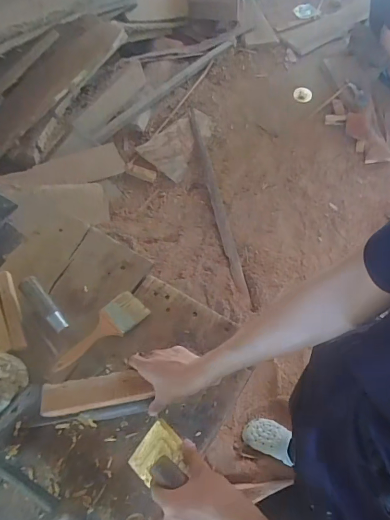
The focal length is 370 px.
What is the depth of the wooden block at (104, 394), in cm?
59.5
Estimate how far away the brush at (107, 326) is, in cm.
68.4
